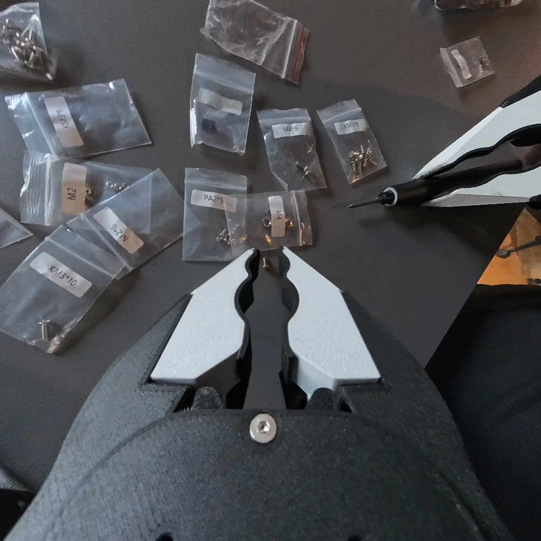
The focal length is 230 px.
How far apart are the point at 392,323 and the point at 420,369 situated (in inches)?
5.42

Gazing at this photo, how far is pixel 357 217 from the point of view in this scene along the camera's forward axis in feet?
0.61

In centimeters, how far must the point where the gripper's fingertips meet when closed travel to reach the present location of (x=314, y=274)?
5.3

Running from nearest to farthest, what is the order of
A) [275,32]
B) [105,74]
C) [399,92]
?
1. [105,74]
2. [275,32]
3. [399,92]

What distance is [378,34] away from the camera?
199 millimetres

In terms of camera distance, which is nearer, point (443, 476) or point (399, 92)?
point (443, 476)

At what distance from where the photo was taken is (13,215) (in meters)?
0.13

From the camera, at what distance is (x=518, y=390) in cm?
18.8

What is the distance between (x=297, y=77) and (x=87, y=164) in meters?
0.16

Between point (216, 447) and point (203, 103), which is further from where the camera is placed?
point (203, 103)

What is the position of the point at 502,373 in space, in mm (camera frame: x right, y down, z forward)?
(209, 93, 205)

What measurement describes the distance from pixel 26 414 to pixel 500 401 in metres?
0.34

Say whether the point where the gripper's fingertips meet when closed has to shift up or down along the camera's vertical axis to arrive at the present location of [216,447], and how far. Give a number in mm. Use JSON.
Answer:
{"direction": "down", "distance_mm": 51}

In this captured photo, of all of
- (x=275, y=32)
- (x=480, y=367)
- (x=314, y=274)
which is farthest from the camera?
(x=480, y=367)

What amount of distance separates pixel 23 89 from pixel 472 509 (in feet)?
0.82

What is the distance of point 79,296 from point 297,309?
12.8cm

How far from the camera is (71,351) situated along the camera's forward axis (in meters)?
0.13

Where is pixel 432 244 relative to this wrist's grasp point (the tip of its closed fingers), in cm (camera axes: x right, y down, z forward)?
(14.6, -0.9, 5.2)

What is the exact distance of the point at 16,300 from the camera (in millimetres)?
123

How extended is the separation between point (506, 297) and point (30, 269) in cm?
41.1

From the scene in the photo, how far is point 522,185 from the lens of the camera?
0.16 metres

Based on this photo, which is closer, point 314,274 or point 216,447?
point 216,447

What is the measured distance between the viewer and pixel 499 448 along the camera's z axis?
18.4 centimetres

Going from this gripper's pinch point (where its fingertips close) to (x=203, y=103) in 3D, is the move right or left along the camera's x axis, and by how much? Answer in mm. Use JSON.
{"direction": "left", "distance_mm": 44}

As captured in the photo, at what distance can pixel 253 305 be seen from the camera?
6.29 inches

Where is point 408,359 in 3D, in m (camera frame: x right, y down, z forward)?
(0.042, 0.027, 0.068)

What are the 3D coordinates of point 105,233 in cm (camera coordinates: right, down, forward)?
(-9.9, -2.2, 13.5)
